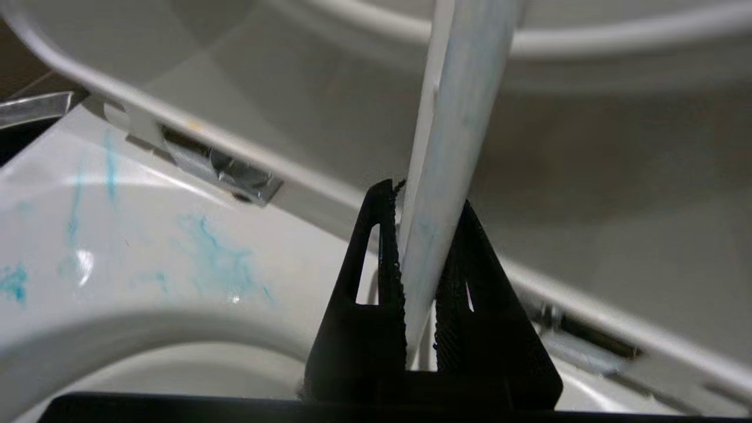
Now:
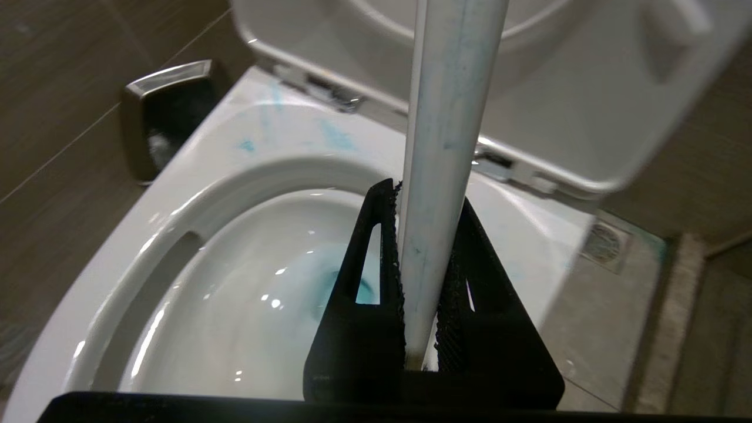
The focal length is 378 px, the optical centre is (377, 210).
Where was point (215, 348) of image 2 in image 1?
out of view
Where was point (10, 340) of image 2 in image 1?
out of view
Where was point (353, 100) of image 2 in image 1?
[260, 180]
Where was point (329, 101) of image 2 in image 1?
[217, 178]
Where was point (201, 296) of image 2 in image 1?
out of view
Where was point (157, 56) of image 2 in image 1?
out of view
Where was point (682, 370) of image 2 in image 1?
out of view
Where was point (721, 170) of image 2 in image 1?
out of view
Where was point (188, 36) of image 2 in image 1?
hidden
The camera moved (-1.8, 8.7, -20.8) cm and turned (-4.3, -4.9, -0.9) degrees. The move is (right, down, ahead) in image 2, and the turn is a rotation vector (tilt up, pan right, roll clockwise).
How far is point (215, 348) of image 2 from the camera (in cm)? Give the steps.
Same point in image 1: out of view, so can't triangulate
Depth: about 43.9 cm
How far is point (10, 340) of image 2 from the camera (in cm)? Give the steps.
Same point in image 1: out of view, so can't triangulate
Depth: about 54.1 cm
